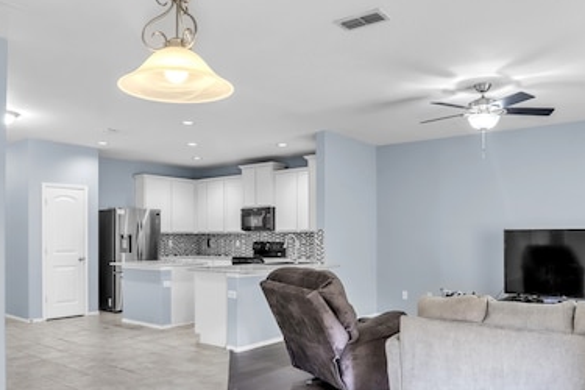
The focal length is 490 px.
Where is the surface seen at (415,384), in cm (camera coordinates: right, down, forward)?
(72, 111, 276)

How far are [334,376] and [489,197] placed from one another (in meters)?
4.06

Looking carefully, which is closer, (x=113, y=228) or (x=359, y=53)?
(x=359, y=53)

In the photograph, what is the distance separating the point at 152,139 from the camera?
281 inches

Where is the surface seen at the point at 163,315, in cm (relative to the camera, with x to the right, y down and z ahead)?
(-176, 166, 659)

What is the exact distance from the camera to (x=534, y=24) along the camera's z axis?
3.36m

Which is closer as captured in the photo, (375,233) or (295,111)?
(295,111)

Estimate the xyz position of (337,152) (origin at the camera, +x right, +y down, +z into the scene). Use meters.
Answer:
(0.63, -0.57, 6.80)

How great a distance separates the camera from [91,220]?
25.7 feet

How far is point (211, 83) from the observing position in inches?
83.1

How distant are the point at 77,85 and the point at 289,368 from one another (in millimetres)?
3300

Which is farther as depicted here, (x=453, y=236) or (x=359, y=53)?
(x=453, y=236)

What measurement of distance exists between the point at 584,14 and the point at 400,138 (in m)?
3.89

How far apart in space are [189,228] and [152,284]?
112 inches

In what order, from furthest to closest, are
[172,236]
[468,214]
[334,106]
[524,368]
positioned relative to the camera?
[172,236] > [468,214] > [334,106] > [524,368]

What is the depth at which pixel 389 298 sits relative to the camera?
7.33 m

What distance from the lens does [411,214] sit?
7.27 metres

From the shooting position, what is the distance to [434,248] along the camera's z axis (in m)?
7.03

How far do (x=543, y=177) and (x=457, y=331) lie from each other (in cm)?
444

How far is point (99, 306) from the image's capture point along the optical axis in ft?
26.0

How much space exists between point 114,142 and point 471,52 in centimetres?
533

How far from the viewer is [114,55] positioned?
394 cm

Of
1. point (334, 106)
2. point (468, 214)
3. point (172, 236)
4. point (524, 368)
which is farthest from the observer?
point (172, 236)
